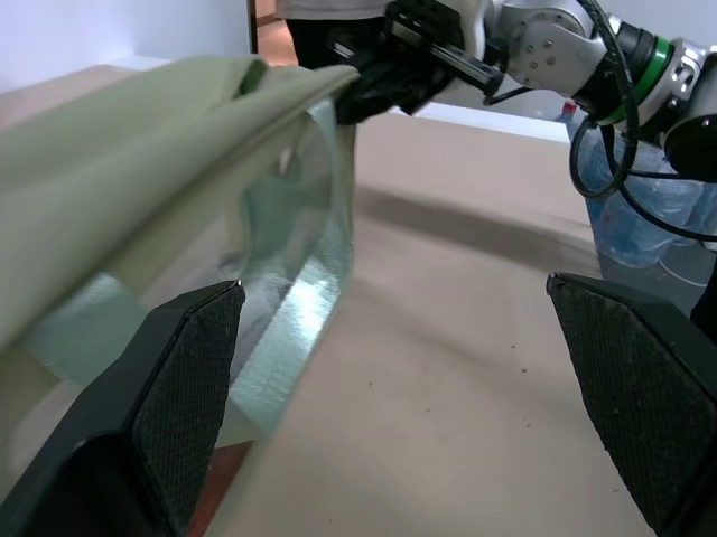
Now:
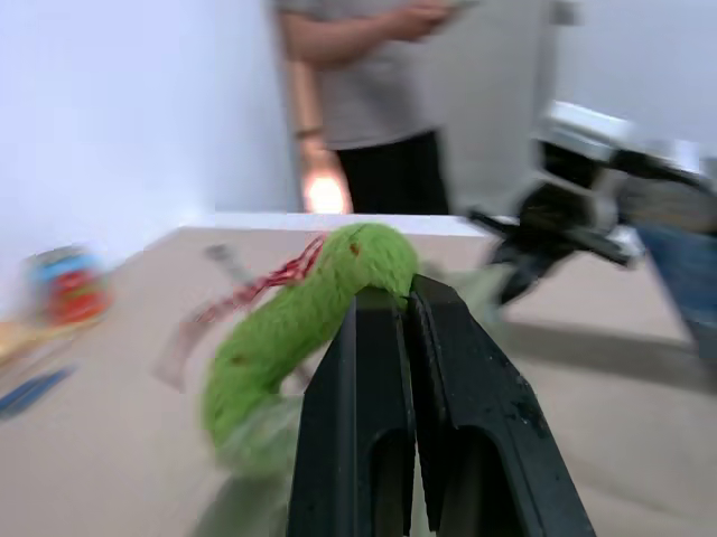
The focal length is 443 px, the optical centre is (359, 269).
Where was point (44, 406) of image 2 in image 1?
out of view
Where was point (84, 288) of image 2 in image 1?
out of view
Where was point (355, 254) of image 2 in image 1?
moved
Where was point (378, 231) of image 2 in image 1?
moved
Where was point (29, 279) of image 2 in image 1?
out of view
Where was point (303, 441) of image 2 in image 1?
on the gripper
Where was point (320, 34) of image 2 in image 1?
out of view
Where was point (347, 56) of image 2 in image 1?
out of view
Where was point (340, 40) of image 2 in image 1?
out of view
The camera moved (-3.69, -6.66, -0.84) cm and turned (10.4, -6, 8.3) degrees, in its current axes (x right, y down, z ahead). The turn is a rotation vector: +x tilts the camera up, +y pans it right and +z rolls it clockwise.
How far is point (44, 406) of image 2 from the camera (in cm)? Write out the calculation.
Match in image 1: out of view, so can't triangulate
Depth ≈ 41.8 cm
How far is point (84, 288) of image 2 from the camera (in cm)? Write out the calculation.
Match in image 1: out of view, so can't triangulate
Depth ≈ 54.3 cm
